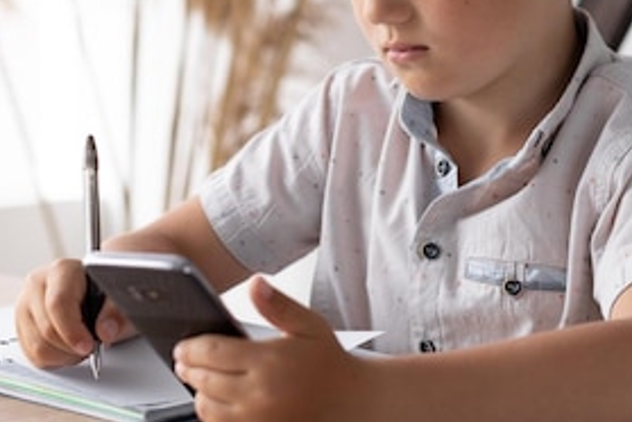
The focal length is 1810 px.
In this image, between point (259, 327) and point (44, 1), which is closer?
point (259, 327)

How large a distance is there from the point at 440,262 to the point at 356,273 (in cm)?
14

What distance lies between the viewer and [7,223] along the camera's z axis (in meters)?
3.61

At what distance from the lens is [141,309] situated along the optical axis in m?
1.16

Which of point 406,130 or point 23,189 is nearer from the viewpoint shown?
point 406,130

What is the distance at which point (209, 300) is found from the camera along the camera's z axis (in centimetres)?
110

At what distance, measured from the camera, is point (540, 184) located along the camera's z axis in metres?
1.42

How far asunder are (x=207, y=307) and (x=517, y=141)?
44 cm

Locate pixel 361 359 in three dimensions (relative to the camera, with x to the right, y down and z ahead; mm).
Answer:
(28, 91, 1121)

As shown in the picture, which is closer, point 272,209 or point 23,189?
point 272,209

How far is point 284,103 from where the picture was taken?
3.50 m

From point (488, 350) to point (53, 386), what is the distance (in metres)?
0.32

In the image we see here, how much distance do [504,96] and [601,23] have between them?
749 mm

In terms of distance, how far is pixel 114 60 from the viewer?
370 cm

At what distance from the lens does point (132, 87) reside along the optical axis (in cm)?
330

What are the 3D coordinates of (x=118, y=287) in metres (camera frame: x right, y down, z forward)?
(-0.12, 0.05, 1.14)

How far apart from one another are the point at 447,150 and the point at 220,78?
2.09 meters

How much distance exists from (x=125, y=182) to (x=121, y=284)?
2432 millimetres

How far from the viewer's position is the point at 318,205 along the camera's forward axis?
165 cm

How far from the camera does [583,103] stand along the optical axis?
143cm

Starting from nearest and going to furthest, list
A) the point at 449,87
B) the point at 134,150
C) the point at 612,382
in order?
1. the point at 612,382
2. the point at 449,87
3. the point at 134,150

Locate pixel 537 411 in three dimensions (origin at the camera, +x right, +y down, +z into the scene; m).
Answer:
(0.14, 0.12, 1.14)

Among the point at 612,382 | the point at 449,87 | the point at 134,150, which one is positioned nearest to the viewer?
the point at 612,382
